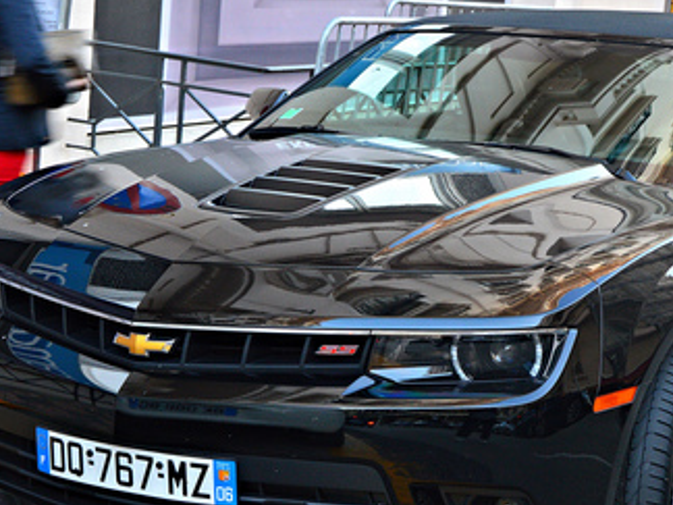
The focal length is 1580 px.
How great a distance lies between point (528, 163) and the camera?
167 inches

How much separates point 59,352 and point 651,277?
129 centimetres

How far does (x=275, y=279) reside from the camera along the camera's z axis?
330 centimetres

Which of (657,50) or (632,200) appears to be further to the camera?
(657,50)

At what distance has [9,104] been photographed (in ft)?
15.9

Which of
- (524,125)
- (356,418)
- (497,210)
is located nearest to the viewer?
(356,418)

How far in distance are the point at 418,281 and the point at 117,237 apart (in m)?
0.73

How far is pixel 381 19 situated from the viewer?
31.5ft

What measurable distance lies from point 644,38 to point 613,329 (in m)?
1.69

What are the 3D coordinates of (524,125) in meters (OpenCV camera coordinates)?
(0.54, -0.36, 4.51)

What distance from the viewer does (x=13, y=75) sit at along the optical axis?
4805 millimetres

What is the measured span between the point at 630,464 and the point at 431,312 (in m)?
0.59

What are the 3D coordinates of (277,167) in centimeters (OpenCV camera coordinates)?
(-15, -22, 416)

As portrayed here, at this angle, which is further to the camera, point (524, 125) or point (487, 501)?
point (524, 125)

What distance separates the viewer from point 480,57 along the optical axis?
478 centimetres

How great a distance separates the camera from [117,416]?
3.26m

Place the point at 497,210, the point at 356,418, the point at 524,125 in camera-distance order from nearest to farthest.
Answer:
the point at 356,418, the point at 497,210, the point at 524,125

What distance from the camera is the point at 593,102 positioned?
449cm

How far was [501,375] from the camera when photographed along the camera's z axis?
10.4 ft

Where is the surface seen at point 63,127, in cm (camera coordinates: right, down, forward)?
(-150, -69, 884)

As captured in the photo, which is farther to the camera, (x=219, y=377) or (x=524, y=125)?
(x=524, y=125)

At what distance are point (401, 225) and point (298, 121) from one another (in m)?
1.32

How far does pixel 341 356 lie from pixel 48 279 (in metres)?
0.73
